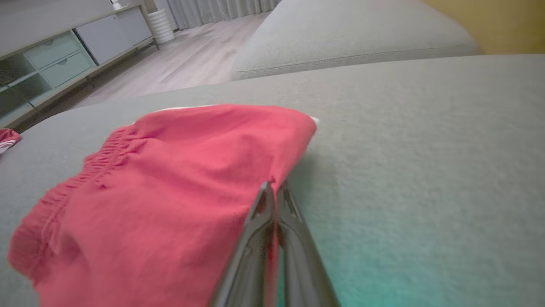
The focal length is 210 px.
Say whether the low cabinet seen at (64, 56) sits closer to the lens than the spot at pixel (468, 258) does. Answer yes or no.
no
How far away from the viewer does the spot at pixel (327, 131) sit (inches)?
It's about 7.1 in away.
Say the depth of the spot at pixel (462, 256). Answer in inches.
Roughly 3.9 in from the viewpoint.
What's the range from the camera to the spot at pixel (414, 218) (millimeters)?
Maybe 116 mm.
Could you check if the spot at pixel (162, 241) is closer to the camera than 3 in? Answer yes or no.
no
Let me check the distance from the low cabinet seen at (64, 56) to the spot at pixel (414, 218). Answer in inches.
I get 97.5 in.
